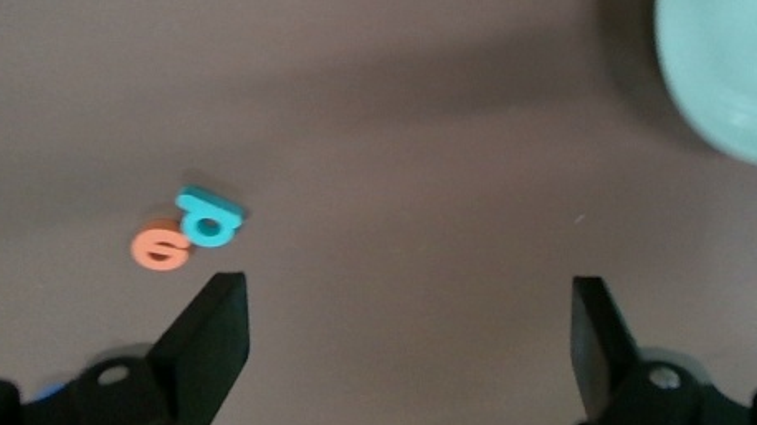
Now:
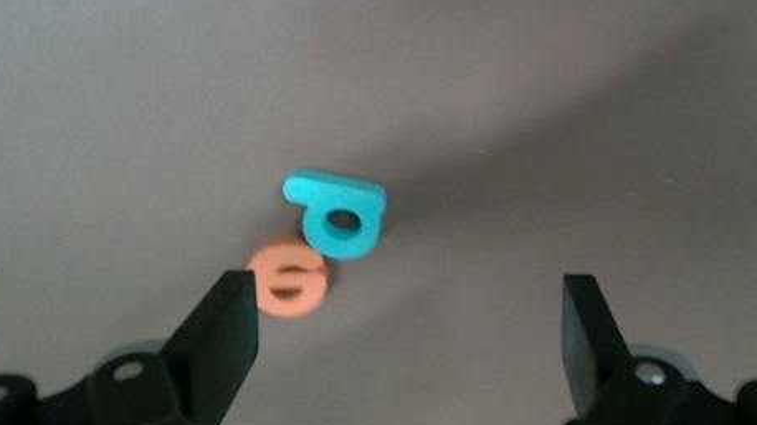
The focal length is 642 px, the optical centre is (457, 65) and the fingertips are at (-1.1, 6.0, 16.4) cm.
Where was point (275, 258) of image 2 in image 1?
[157, 236]
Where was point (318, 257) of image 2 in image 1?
[186, 242]
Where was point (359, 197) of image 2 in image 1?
[224, 215]
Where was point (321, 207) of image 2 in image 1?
[198, 215]
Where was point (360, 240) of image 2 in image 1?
[217, 239]
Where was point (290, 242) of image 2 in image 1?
[170, 229]
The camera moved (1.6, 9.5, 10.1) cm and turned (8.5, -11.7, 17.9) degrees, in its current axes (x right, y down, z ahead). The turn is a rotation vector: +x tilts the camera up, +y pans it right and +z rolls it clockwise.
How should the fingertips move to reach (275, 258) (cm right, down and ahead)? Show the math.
Same point in image 1: (157, 236)
Lens distortion: small
With the camera's turn undone = (157, 236) rotated by (-8.5, 11.7, -17.9) degrees = (370, 393)
Parallax in y = 393 − 258 = 135 px
Pixels from centre = 393 − 65 = 328 px
Depth = (focal length × move down − pixels from centre × move ahead) / parallax = (642 × 9.5 − 328 × 10.1) / 135 = (6099 − 3312.8) / 135 = 2786.2 / 135 = 20.6 cm
Right of the camera = (x − centre x) × depth / focal length = (275 − 457) × 20.6 / 642 = -5.8 cm
Down from the camera = (y − centre y) × depth / focal length = (258 − 65) × 20.6 / 642 = 6.2 cm
Offset = (right, down, depth) − fingertips = (-5.8, 6.2, 20.6) − (-1.1, 6.0, 16.4) = (-4.7, 0.2, 4.2) cm
Between the fingers? no
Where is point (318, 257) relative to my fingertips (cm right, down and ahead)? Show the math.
Same point in image 1: (186, 242)
Lens distortion: small
With the camera's turn undone = (186, 242) rotated by (-8.5, 11.7, -17.9) degrees = (398, 392)
Parallax in y = 392 − 257 = 135 px
Pixels from centre = 392 − 65 = 327 px
Depth = (focal length × move down − pixels from centre × move ahead) / parallax = (642 × 9.5 − 327 × 10.1) / 135 = (6099 − 3302.7) / 135 = 2796.3 / 135 = 20.7 cm
Right of the camera = (x − centre x) × depth / focal length = (318 − 457) × 20.7 / 642 = -4.5 cm
Down from the camera = (y − centre y) × depth / focal length = (257 − 65) × 20.7 / 642 = 6.2 cm
Offset = (right, down, depth) − fingertips = (-4.5, 6.2, 20.7) − (-1.1, 6.0, 16.4) = (-3.4, 0.2, 4.3) cm
Between the fingers? no
